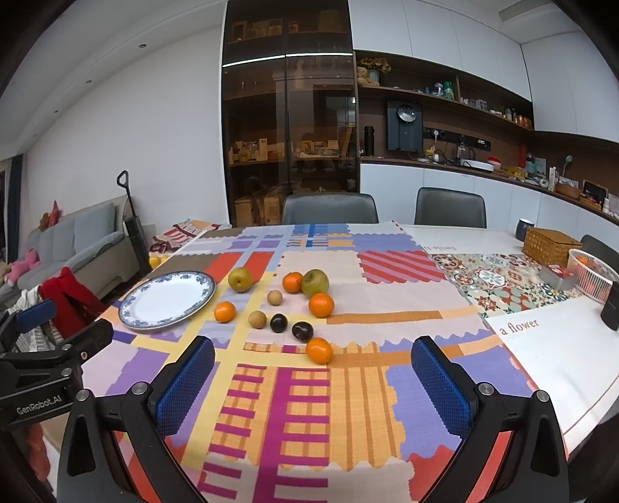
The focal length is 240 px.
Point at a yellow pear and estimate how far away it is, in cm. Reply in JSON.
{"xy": [240, 278], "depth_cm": 43.2}
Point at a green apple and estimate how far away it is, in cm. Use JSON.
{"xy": [314, 282], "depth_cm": 40.5}
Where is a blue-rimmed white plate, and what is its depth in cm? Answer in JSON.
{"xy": [134, 319], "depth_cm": 33.8}
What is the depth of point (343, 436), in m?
0.193
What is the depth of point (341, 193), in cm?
93.2
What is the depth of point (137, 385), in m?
0.060
